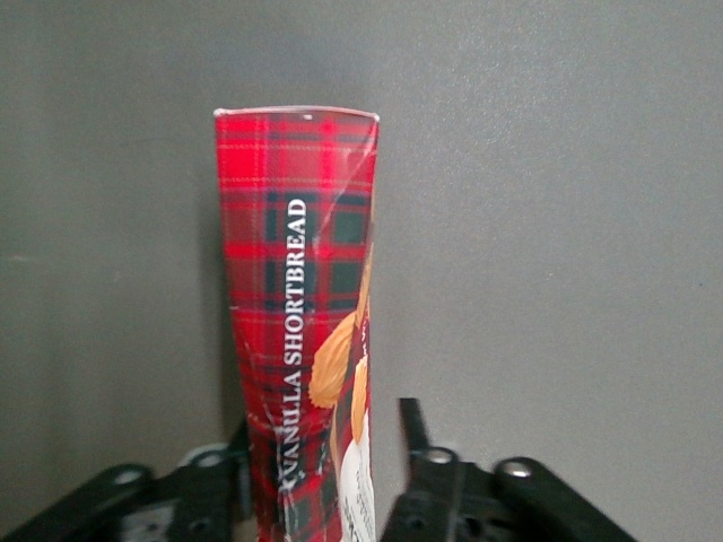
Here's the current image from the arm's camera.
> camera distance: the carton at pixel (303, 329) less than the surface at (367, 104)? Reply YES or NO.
YES
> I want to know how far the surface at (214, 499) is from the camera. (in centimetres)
9.3
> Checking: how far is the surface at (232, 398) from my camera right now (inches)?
8.6
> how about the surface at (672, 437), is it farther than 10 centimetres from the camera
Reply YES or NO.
YES
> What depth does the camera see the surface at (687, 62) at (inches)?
8.3
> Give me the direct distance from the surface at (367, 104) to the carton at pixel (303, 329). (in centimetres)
13.6
